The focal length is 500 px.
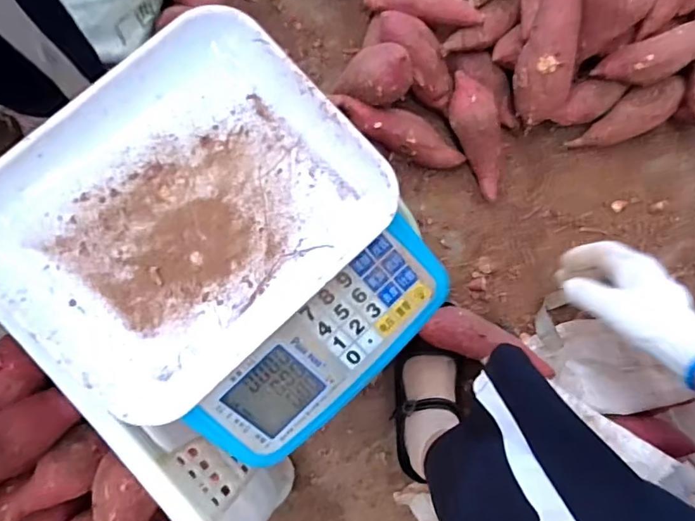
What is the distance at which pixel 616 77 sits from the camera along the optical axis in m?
0.651

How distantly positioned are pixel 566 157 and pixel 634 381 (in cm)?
34.4

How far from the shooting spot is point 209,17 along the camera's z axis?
363 millimetres

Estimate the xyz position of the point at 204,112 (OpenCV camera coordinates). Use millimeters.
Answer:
(-94, -100, 375)

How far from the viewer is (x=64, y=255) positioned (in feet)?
1.201

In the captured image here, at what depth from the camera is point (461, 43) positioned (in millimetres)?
654

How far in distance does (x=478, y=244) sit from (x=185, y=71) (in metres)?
0.468

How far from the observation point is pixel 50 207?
0.368 meters

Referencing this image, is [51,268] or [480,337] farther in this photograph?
[480,337]

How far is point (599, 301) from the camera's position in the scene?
16.10 inches

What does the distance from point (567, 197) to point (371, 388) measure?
403 millimetres

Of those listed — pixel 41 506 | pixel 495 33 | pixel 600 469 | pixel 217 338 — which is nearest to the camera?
pixel 600 469

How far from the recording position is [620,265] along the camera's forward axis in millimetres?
415

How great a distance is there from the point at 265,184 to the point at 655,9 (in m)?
0.604

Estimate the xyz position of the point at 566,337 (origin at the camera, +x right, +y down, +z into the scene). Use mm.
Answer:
(309, 109, 660)

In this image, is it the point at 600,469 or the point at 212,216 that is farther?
the point at 212,216

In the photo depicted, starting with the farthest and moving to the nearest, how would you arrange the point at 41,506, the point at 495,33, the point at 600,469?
the point at 495,33, the point at 41,506, the point at 600,469

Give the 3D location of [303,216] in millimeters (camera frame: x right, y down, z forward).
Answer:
(-28, -30, 361)

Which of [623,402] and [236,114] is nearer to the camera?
[236,114]

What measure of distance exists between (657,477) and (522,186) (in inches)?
17.22

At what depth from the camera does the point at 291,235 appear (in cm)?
36.0

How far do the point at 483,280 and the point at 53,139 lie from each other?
52.1cm

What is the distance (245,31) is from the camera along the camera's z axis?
0.362m
